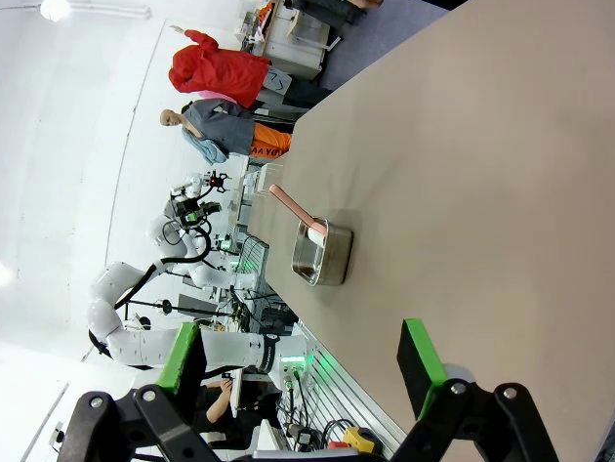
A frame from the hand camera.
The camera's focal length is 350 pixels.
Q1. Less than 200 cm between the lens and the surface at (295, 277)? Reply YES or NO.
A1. YES

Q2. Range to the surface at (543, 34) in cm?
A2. 28

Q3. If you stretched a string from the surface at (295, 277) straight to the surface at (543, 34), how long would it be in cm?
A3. 79

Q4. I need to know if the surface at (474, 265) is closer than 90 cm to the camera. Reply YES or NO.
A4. YES

